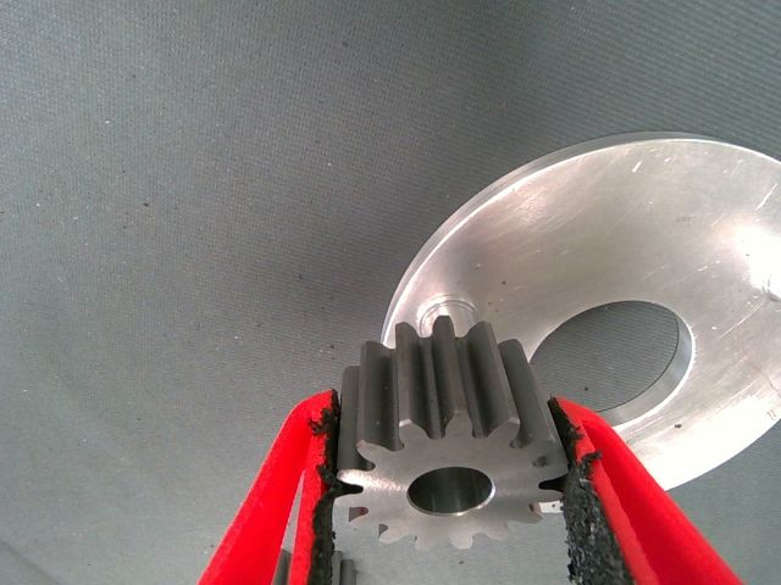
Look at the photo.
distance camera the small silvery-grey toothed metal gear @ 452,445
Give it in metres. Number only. 0.077
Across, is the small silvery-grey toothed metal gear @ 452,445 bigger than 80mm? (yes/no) no
